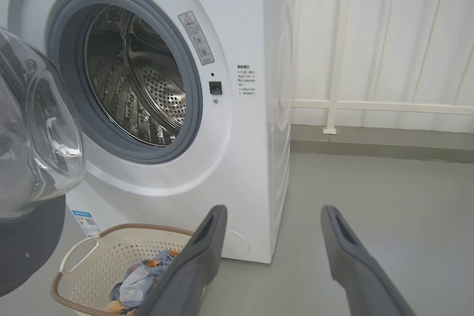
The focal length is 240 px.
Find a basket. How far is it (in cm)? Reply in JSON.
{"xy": [97, 270], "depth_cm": 54.1}
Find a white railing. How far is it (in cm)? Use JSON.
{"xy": [416, 109], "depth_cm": 109.2}
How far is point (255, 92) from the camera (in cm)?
38.7
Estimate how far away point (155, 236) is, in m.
0.587
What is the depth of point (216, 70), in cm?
39.8
